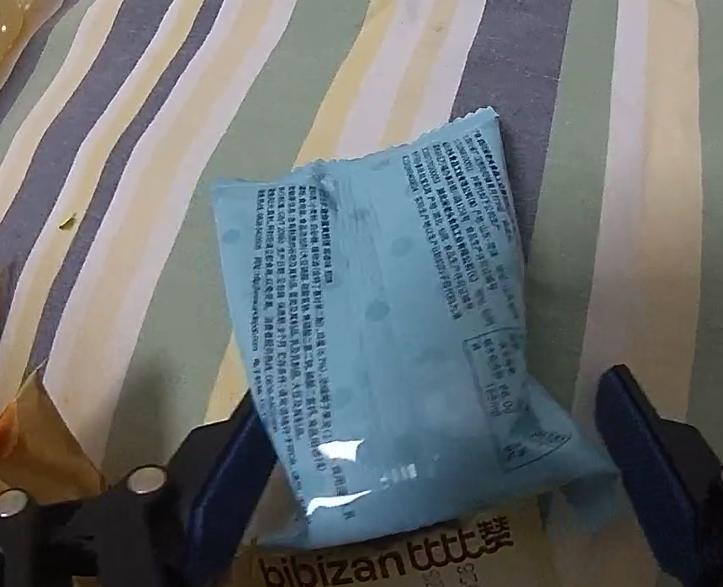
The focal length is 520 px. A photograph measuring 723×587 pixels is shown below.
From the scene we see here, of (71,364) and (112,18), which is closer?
(71,364)

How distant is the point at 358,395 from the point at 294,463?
0.72 inches

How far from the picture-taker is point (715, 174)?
12.7cm

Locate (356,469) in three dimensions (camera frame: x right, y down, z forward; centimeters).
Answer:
(-0.2, 3.2, 9.2)

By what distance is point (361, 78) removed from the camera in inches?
6.27

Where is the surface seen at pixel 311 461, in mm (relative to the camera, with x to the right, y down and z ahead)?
(-10, 32, 94)

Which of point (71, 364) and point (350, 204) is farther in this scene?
point (71, 364)

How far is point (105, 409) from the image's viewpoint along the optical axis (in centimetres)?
14.0

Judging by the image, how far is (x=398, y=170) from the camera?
0.412 feet

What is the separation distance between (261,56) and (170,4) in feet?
0.22

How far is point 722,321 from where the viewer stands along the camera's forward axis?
11.5cm

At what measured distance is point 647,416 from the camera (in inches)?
3.37

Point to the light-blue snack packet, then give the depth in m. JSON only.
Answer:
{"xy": [396, 307], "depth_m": 0.106}

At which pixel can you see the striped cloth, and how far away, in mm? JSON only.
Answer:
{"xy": [699, 156], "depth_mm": 129}

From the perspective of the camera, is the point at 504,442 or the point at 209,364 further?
the point at 209,364

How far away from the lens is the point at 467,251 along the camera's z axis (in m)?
0.11

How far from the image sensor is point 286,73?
166 mm

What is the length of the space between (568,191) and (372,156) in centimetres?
5.5

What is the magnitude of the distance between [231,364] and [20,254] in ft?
0.34
